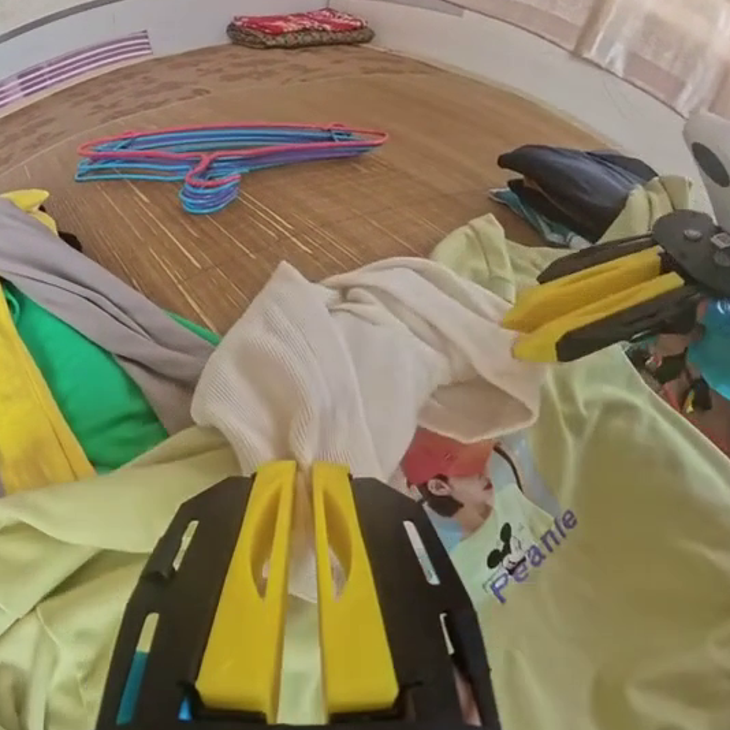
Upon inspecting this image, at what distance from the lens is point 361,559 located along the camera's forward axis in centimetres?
7.9

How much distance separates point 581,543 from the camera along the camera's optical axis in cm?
23.8

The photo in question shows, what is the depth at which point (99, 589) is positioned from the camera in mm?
126

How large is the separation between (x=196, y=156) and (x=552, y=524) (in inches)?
21.28

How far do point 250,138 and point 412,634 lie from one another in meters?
0.644

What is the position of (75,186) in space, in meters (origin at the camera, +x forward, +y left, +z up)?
(0.469, 0.422, 0.305)

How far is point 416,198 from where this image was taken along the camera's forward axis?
502 millimetres

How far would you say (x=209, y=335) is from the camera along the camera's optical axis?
0.964 ft

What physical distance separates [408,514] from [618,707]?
0.806 feet

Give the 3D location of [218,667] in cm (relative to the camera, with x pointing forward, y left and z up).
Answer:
(5.0, 2.5, -5.2)

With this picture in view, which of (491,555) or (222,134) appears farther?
(222,134)

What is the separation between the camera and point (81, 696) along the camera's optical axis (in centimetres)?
9.4

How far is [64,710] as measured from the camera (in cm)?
8.7

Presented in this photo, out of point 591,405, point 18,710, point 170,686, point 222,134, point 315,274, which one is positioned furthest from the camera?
point 222,134

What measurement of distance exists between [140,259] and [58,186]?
0.333 meters

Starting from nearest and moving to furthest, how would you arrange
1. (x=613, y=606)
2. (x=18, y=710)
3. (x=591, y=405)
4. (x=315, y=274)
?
(x=18, y=710)
(x=613, y=606)
(x=591, y=405)
(x=315, y=274)

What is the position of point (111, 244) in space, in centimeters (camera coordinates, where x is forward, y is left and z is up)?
(37.2, 27.4, 15.1)

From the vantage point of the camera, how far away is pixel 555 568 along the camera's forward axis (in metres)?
0.228

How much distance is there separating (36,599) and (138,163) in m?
0.550

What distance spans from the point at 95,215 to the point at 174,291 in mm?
228

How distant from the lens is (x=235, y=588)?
67mm

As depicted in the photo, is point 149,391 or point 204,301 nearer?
point 149,391

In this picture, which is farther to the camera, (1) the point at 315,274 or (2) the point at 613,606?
(1) the point at 315,274
